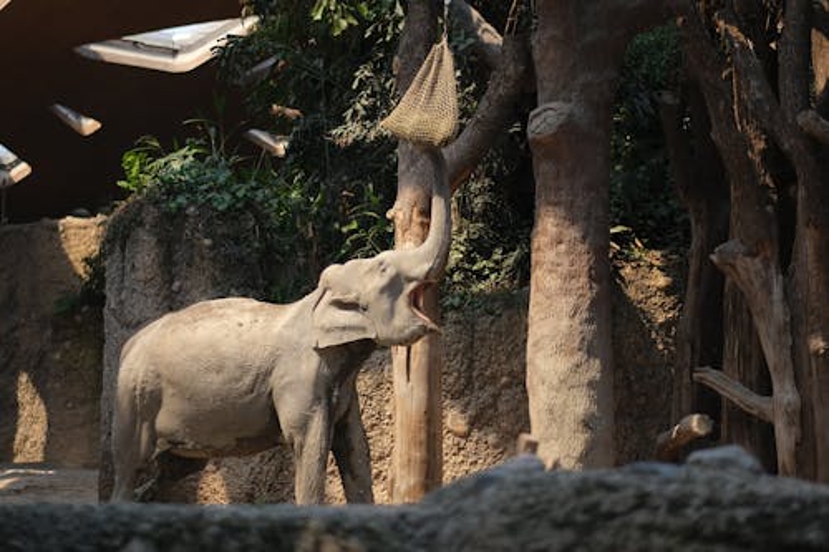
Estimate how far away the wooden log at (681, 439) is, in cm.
1909.4
